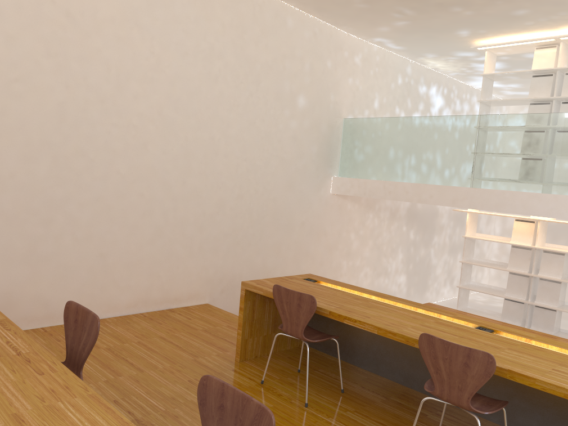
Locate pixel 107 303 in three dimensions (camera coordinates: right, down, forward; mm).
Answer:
(-1590, 817, 4502)

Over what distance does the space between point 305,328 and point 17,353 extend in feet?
5.46

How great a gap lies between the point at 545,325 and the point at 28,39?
6.00 m

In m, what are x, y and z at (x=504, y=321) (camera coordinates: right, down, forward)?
(2.71, 1.33, 6.12)

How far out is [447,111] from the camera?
27.6ft

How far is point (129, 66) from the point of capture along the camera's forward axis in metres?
4.39

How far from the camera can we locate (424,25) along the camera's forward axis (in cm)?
582

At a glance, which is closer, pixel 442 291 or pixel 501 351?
pixel 501 351

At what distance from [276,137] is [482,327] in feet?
11.0

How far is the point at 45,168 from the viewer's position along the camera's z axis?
400 cm

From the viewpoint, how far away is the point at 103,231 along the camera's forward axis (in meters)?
4.39

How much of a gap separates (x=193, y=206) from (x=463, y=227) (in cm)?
606

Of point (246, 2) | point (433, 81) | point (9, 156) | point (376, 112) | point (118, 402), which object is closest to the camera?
point (118, 402)

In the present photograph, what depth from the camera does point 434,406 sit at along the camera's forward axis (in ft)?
10.7

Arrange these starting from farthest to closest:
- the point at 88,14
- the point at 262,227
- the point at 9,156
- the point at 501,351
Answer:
the point at 262,227 → the point at 88,14 → the point at 9,156 → the point at 501,351

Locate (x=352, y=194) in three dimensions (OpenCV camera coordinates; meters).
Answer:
(0.86, -0.23, 6.26)

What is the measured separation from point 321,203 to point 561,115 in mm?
2852

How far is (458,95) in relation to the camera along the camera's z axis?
8595 mm

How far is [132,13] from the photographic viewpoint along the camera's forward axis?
171 inches

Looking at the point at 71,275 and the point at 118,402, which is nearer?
the point at 118,402

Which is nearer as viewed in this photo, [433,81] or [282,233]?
[282,233]

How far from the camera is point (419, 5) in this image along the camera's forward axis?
526 centimetres

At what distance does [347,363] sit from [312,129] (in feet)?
10.3
